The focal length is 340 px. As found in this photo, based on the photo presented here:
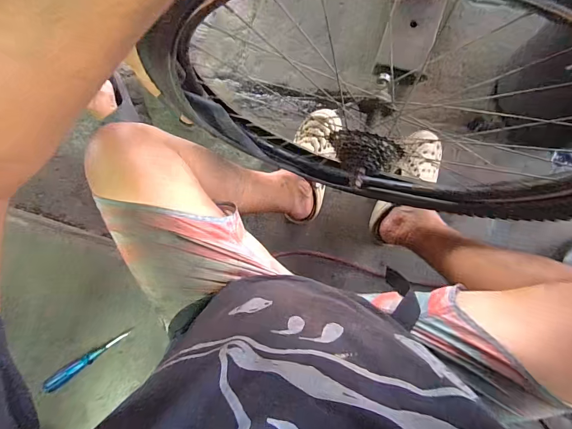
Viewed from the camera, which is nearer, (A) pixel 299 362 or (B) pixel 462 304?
(A) pixel 299 362

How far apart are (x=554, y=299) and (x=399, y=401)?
0.324 metres

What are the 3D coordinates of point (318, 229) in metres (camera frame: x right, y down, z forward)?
(0.087, 0.039, 0.948)

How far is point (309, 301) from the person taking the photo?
0.414 m

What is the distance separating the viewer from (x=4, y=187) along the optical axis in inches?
7.36

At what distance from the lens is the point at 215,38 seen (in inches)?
39.02

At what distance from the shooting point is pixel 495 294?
51.5cm

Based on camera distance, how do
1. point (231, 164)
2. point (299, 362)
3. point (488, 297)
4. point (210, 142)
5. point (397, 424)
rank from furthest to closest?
point (210, 142), point (231, 164), point (488, 297), point (299, 362), point (397, 424)

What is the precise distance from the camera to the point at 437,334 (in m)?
0.483

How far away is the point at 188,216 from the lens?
513 millimetres

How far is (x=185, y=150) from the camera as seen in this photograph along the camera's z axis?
578mm

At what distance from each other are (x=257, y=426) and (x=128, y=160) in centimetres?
41.9

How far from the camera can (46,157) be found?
20.1cm

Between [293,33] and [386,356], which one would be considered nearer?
[386,356]

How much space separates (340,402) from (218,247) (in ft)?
0.959

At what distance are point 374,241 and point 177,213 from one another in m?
0.533

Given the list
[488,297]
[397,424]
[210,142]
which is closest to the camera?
[397,424]

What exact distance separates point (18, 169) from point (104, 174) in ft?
1.080

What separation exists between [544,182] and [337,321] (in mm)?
378

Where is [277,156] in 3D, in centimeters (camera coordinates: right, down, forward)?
(-1.8, -12.1, 70.2)

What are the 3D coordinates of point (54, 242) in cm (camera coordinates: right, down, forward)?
(-51.1, 6.2, 74.0)

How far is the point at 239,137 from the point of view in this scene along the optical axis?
626 mm
